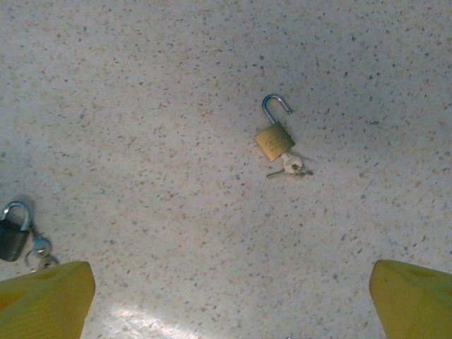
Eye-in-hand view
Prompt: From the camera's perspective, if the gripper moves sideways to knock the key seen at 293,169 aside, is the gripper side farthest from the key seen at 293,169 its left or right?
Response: Left.

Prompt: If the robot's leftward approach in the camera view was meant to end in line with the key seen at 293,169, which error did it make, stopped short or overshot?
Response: Overshot.

